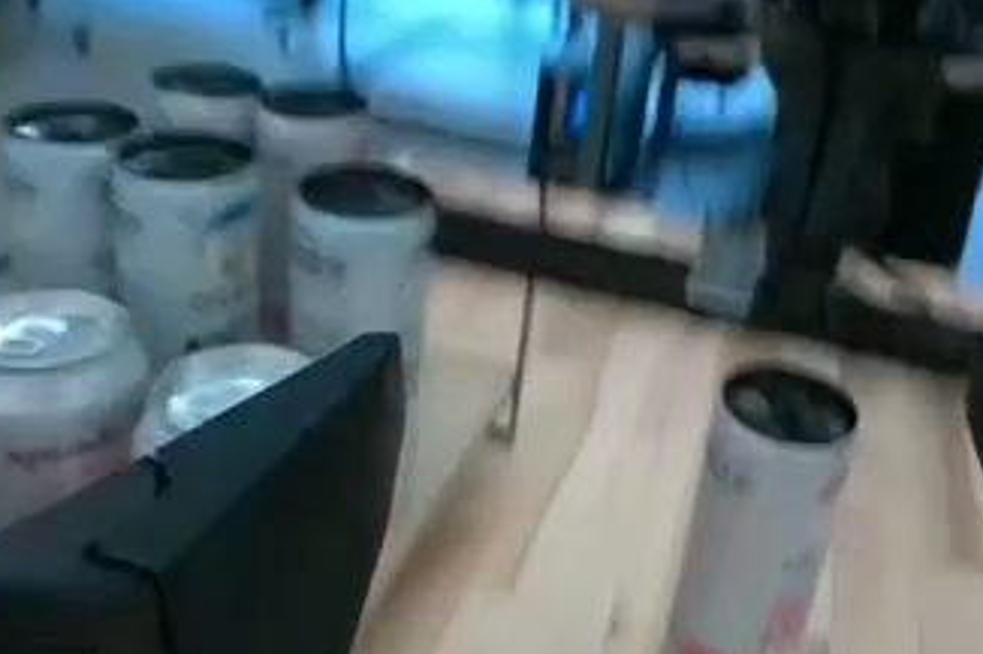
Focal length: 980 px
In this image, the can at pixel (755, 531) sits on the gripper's right.
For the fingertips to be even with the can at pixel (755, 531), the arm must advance 0.21 metres.
